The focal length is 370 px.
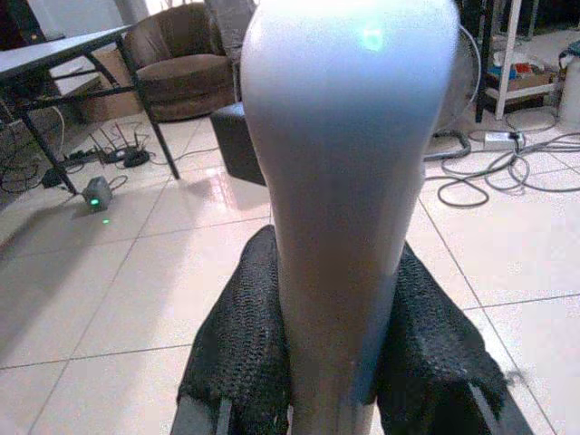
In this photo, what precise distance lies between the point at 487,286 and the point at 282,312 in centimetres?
95.7

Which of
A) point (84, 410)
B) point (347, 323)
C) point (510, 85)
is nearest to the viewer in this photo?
point (347, 323)

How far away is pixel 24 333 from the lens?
1034 mm

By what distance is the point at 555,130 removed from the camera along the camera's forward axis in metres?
1.403

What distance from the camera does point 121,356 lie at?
906mm

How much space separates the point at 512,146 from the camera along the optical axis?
134.8 centimetres

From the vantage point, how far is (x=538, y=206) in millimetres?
1081

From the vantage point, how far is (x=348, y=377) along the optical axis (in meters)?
0.063

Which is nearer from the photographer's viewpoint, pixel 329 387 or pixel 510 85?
pixel 329 387

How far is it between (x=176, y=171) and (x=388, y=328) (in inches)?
66.13

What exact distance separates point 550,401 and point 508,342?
12.5 cm

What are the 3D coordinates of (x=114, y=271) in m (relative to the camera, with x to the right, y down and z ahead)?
(-0.574, 0.162, 1.190)

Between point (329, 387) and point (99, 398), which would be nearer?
point (329, 387)

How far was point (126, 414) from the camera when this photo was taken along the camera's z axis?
78.6 cm

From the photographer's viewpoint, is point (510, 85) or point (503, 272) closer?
point (503, 272)

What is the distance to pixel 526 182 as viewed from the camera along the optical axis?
118.2 centimetres

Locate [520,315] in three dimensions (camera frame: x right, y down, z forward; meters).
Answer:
(0.495, 0.208, 0.814)

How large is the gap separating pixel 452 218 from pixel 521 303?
1.081 ft

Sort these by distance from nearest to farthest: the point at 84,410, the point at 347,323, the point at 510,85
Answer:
the point at 347,323 < the point at 84,410 < the point at 510,85

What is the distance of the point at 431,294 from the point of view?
0.211 feet

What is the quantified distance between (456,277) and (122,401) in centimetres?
82.5

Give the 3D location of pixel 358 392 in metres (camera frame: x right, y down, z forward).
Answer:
(0.012, 0.031, 0.067)

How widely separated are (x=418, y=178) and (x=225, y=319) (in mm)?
39
